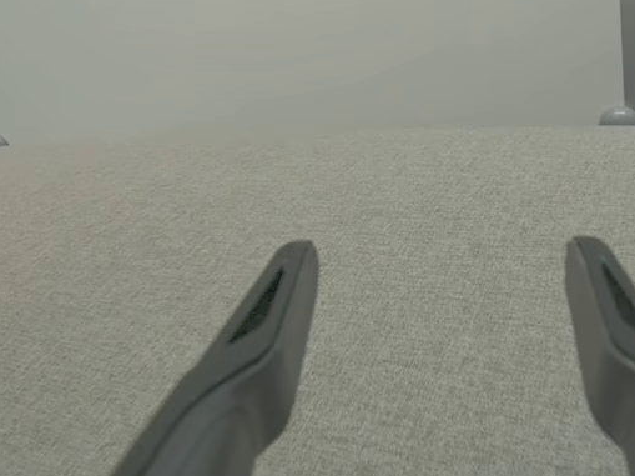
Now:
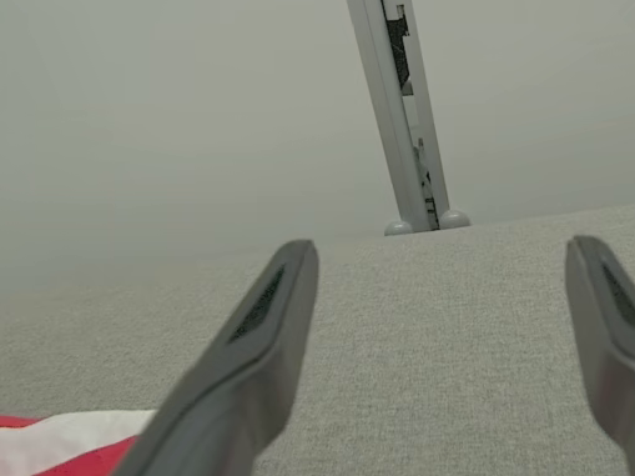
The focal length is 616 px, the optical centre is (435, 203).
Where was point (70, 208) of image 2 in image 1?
[245, 53]
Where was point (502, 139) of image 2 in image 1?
out of view
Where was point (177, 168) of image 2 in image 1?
[361, 16]
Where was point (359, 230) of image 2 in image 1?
[568, 116]
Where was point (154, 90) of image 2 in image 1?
out of view
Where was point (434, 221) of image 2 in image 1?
out of view
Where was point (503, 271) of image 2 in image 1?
out of view
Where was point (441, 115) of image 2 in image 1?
out of view
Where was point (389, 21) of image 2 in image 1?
out of view
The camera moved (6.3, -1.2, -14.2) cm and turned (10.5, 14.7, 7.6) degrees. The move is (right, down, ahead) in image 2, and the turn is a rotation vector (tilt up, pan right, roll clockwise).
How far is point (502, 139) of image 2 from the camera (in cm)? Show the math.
Same point in image 1: out of view, so can't triangulate
Depth: about 73.4 cm
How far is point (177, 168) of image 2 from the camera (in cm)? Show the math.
Same point in image 1: (361, 16)
Lens distortion: small
Corrected for the turn = (361, 16) rotated by (-10.5, -14.7, -7.6) degrees = (180, 148)
Parallax in y = 148 - 168 = -20 px
Pixels from centre = 148 - 203 = -55 px
Depth = (focal length * move down - pixels from centre * move ahead) / parallax = (616 * (-1.2) - (-55) * (-14.2)) / (-20) = (-739.2 - 781) / (-20) = -1520.2 / (-20) = 76.0 cm
